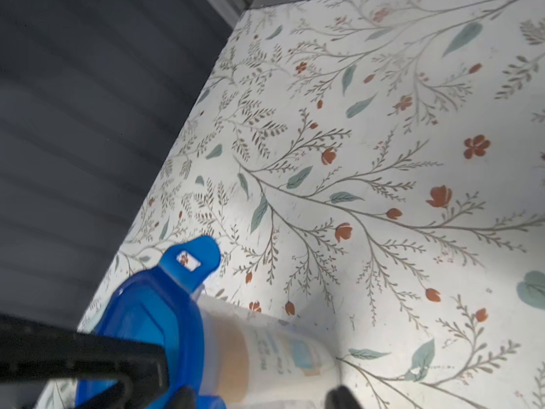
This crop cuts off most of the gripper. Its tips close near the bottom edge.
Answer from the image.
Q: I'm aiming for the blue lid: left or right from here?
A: left
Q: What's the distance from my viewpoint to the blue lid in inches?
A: approximately 5.8 in
